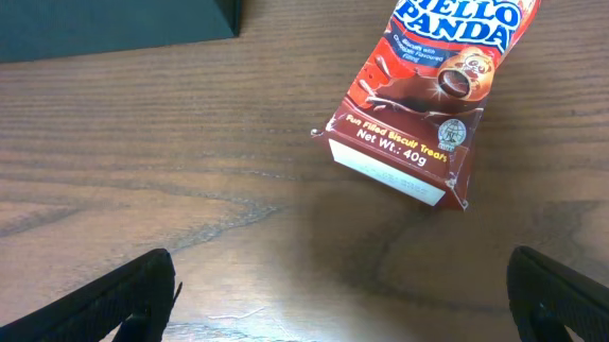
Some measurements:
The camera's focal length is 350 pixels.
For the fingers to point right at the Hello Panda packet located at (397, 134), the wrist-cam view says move up.
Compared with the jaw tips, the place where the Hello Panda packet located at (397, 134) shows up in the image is higher.
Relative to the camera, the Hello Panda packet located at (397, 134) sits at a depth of 14 cm.
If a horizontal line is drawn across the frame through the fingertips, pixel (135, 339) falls below it.
